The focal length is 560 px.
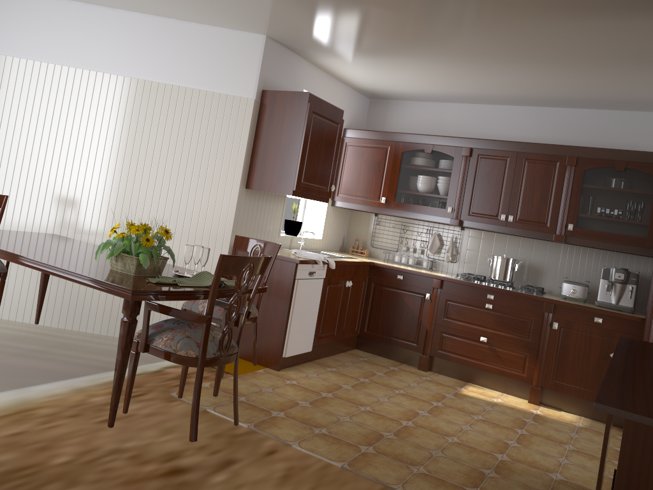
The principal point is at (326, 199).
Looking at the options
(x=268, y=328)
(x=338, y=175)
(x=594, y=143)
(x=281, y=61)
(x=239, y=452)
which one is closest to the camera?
(x=239, y=452)

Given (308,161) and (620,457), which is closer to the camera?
(620,457)

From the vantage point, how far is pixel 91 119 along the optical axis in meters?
4.26

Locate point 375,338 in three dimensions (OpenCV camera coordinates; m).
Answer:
(0.44, 1.23, 5.02)

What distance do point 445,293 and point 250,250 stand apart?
200 centimetres

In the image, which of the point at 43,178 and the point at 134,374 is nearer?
the point at 134,374

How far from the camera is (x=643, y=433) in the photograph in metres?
2.18

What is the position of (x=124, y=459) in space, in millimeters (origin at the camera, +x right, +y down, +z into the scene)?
(-859, 1102, 2392)

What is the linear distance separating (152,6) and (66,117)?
3.45ft

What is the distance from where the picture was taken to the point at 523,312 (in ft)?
14.5

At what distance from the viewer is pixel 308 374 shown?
406 centimetres

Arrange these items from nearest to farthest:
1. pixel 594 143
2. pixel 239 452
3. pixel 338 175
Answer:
pixel 239 452 < pixel 594 143 < pixel 338 175

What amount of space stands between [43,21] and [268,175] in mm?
2070

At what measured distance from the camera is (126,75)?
14.1 feet

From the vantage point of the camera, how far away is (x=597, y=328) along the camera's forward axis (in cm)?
417

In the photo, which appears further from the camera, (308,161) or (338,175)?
(338,175)

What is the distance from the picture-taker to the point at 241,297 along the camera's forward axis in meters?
2.36

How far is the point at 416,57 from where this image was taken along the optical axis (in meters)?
4.26

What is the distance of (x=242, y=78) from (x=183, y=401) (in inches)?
93.5

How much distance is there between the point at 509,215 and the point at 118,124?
3.19 metres

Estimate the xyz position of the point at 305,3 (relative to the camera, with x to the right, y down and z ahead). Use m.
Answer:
(-0.13, -1.23, 3.53)

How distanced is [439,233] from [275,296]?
6.61 ft

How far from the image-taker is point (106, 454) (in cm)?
241
